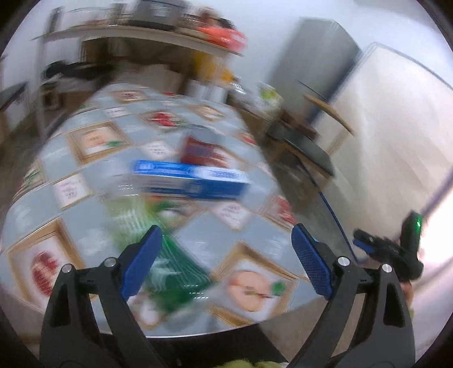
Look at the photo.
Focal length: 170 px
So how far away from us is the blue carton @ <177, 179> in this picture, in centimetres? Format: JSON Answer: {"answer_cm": 26.6}
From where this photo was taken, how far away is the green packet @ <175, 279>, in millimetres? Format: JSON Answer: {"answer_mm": 194}
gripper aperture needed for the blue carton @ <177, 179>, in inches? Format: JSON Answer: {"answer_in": 2.2}
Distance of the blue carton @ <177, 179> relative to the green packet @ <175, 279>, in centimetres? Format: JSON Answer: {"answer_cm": 14.9}
